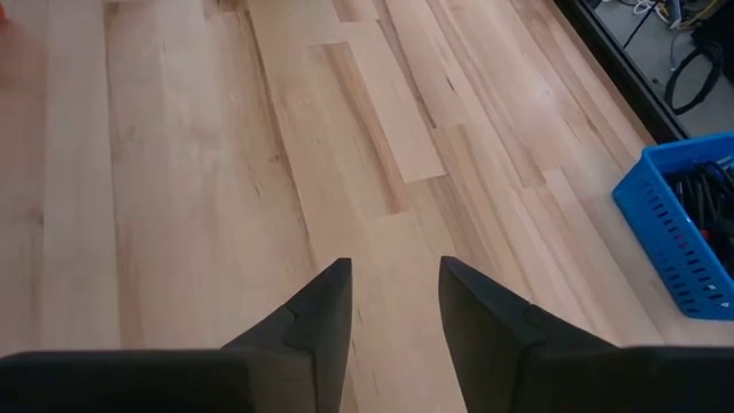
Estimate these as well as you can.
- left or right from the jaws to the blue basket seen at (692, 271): right
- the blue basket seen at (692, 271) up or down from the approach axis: down
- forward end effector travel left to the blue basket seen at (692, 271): 16.2 cm
